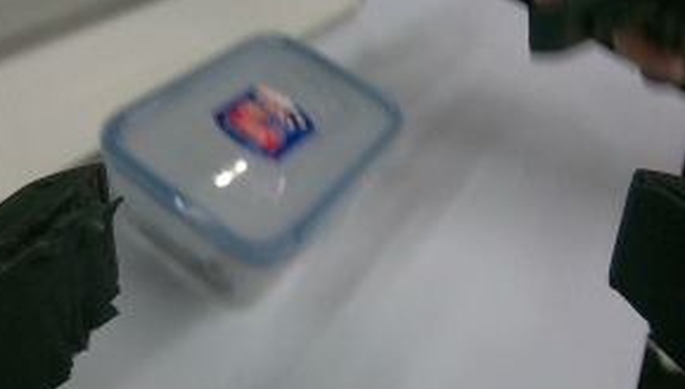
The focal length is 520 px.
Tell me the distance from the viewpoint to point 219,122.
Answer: 8.3 inches
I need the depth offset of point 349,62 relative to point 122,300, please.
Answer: 5.9 inches
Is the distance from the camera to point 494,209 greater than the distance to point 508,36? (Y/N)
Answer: N
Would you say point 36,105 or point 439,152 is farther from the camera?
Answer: Point 439,152
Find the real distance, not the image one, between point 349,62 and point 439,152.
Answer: 3.6 inches
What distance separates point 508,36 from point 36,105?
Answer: 14.6 inches
